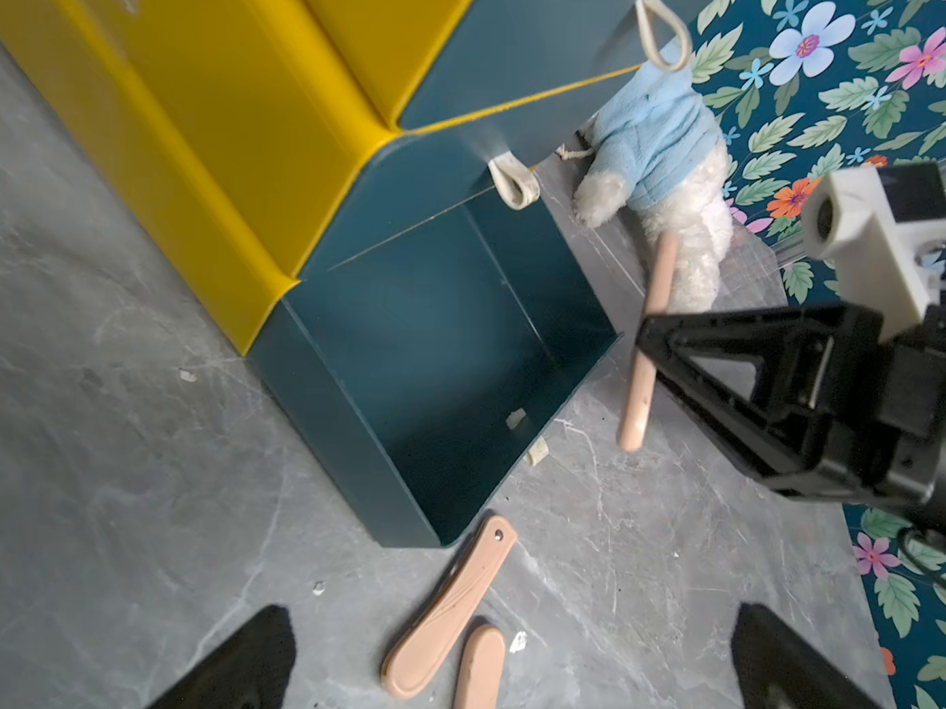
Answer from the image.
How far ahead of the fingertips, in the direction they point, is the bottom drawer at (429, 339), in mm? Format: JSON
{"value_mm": 196}
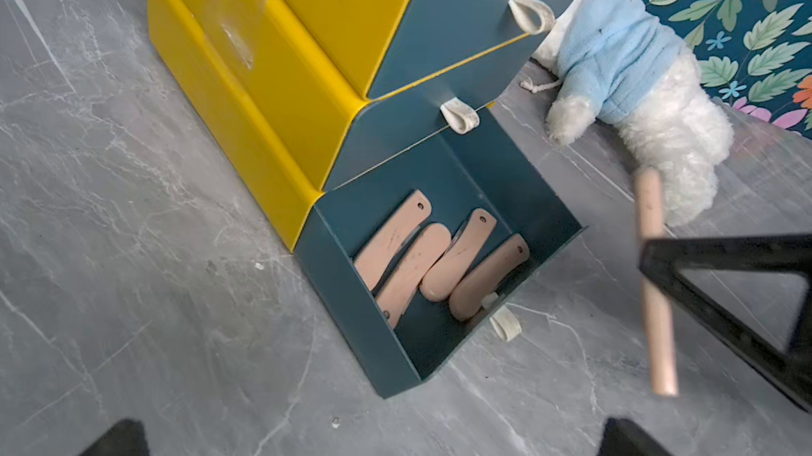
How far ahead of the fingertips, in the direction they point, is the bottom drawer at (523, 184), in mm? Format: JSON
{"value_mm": 282}
